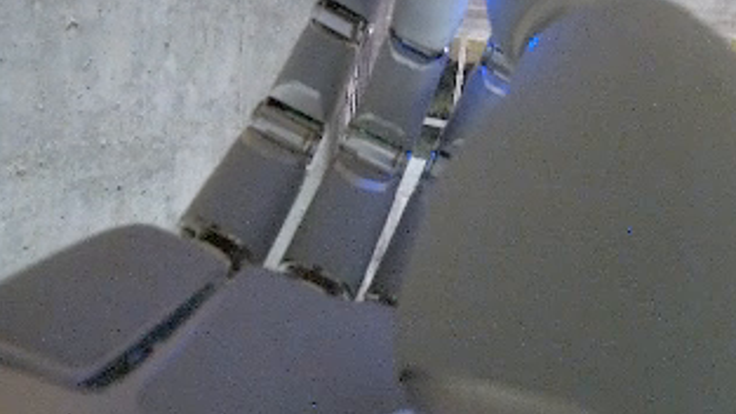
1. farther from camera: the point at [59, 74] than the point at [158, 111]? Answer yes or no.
no
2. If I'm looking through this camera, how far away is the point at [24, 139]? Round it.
approximately 22 in
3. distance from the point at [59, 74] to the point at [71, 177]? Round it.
approximately 4 in
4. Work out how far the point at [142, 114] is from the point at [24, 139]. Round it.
approximately 5 in
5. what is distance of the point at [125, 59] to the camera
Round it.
approximately 24 in
